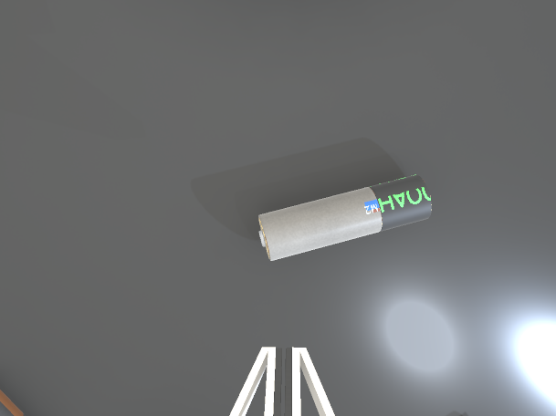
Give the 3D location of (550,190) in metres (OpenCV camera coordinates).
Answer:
(0.121, -0.008, 0.200)

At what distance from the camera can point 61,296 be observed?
0.180 metres

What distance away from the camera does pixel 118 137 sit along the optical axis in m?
0.169

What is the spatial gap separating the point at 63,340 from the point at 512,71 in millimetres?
210

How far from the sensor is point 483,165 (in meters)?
0.192

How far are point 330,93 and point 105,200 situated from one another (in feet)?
0.307

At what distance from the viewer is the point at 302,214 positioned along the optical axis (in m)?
0.170

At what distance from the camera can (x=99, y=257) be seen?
17.8 cm

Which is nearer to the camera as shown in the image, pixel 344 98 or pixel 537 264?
pixel 344 98

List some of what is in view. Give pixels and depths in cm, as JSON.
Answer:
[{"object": "battery", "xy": [344, 216], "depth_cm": 17.0}]

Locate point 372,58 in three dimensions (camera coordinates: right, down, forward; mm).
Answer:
(36, -57, 175)

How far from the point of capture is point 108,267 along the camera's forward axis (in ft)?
0.589

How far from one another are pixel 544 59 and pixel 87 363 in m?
0.224

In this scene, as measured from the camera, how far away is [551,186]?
0.654ft

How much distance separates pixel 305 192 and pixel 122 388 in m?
0.111

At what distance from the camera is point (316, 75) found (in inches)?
6.84
